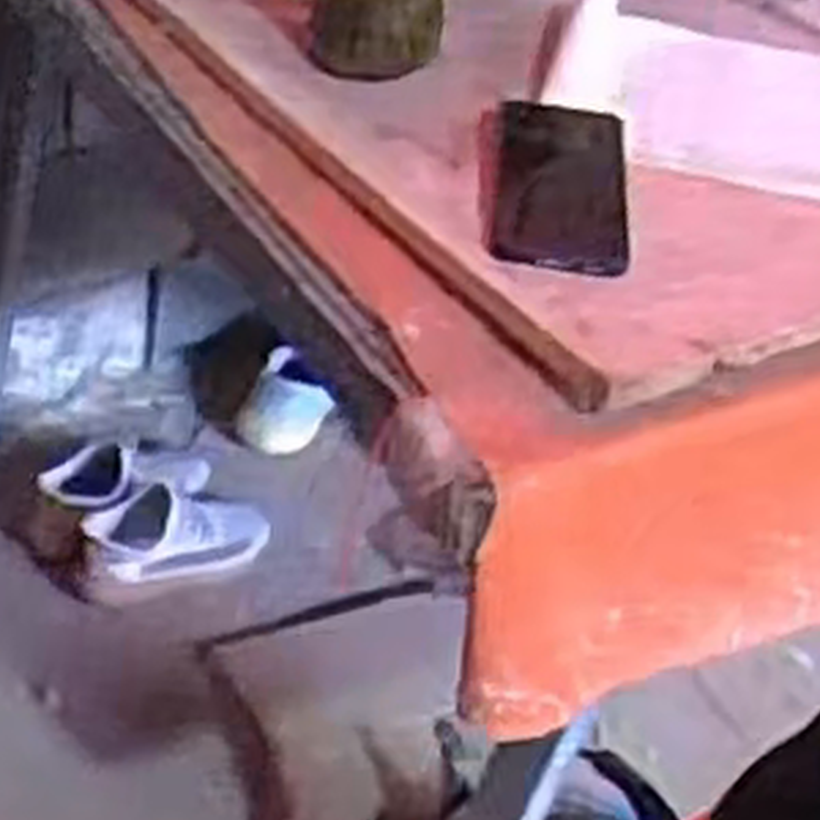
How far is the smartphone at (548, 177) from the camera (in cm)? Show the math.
Edge pixels: (556, 104), (556, 272)
Real size across the line of sight ≈ 10.2 cm
Apparent size = 272 - 104 = 168 px
Focal length ≈ 1660 px
Depth = focal length · real size / apparent size = 1660 · 10.2 / 168 = 100.8 cm
